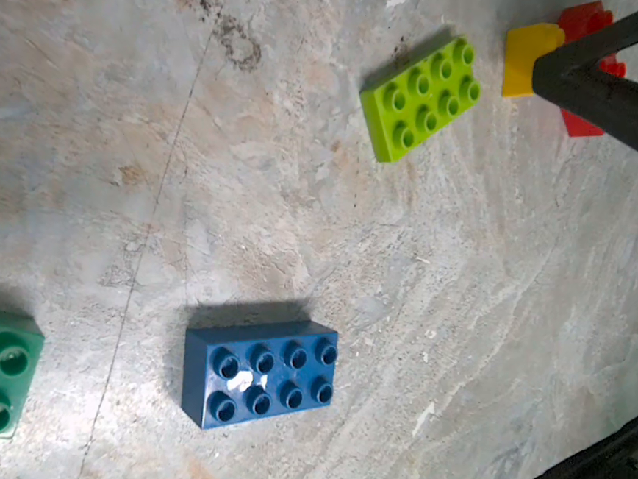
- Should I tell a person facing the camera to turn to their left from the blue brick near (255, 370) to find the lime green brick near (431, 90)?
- Yes
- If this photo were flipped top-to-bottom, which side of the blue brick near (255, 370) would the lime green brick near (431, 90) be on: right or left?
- Right
